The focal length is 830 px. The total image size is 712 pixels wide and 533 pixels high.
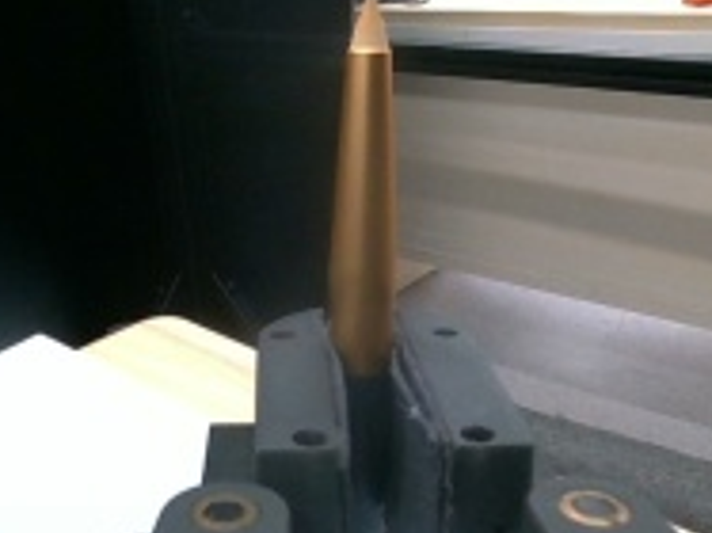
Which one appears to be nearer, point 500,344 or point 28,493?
point 28,493

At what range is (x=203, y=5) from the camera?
1364 millimetres

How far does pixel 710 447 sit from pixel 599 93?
0.64 meters

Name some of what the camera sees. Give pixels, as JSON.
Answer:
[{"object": "pen", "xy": [359, 177]}]

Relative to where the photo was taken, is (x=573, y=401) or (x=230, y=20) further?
(x=573, y=401)

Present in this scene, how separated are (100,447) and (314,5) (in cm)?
96.0

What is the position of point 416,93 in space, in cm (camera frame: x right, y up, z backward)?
(11.2, 32.8, -162.5)

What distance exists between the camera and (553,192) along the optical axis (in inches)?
59.15

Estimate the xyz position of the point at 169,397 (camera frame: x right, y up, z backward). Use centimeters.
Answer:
(-11.7, -8.2, -50.3)

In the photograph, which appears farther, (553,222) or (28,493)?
(553,222)

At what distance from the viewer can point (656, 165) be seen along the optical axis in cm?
137.0

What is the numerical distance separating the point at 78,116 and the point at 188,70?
0.21 metres

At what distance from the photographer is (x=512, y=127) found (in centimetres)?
151.9

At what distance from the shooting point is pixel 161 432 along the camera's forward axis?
17.15 inches

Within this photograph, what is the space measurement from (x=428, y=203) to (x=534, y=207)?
23.5 cm

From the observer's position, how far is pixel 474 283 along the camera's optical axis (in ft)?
7.09

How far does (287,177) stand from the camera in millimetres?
1352

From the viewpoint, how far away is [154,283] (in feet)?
5.22
